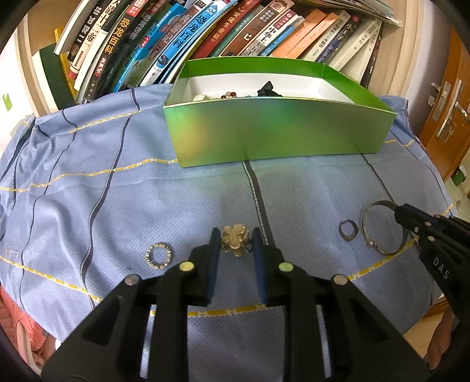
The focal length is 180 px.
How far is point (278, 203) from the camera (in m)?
0.161
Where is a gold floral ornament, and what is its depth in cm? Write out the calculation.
Pixel: (235, 239)
Edge pixels: (235, 224), (235, 256)
Size in pixels = 256 - 224 = 32 px
Physical size ≈ 2.3 cm
Depth = focal length * physical size / size in pixels = 180 * 2.3 / 32 = 12.9 cm
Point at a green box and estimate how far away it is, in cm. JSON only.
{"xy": [279, 129], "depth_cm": 16.4}
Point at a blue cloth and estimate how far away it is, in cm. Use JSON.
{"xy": [88, 182], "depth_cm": 17.8}
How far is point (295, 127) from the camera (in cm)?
16.3
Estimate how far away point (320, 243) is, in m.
0.137
